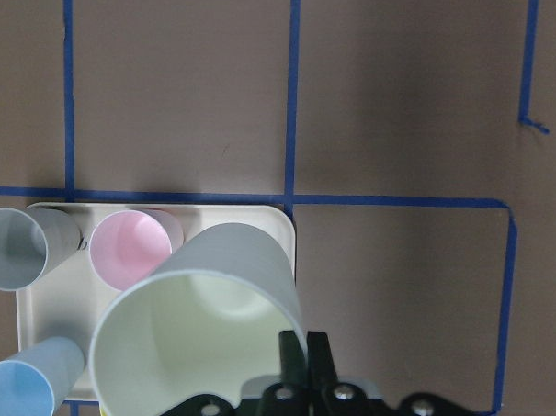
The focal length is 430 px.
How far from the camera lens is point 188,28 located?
1.443 ft

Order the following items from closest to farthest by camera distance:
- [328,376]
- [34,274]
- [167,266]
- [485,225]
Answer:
[328,376]
[167,266]
[34,274]
[485,225]

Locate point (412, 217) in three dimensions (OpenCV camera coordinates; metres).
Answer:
(0.143, 0.010, 0.455)

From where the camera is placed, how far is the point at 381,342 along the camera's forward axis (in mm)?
472

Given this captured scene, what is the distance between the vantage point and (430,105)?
442mm

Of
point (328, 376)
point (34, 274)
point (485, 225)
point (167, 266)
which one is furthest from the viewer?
point (485, 225)

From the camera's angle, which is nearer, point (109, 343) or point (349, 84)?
point (109, 343)

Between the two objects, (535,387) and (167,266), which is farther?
(535,387)

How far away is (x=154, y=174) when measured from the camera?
457mm

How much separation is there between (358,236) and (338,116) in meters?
0.130

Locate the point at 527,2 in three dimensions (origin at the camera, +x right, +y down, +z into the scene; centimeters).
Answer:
(25.1, -20.8, 42.7)

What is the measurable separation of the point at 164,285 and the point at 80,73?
344 millimetres

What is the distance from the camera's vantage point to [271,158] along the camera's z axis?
0.452m

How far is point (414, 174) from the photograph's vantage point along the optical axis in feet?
1.477

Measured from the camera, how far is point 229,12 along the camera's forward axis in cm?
43.7

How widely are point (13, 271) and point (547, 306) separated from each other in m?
0.556

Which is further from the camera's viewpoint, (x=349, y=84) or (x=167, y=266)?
(x=349, y=84)

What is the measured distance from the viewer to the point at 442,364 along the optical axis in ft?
1.550

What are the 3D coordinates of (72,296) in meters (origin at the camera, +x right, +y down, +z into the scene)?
(-0.228, 0.098, 0.471)

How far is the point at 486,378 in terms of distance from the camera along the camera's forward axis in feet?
1.552

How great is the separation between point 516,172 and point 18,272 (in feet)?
1.697

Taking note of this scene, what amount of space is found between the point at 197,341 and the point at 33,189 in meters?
0.360

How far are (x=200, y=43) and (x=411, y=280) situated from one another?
1.103 feet
